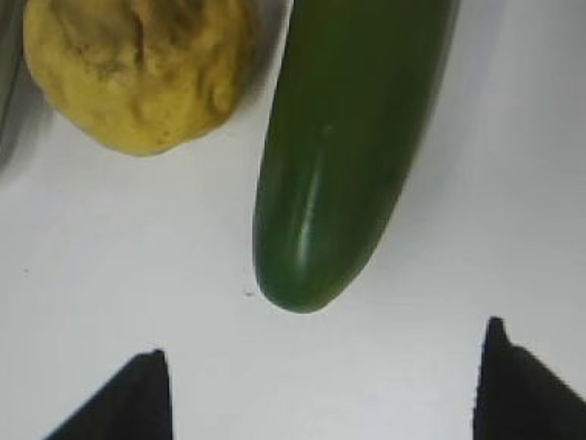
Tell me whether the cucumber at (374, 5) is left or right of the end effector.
Right
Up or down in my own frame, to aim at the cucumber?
Up
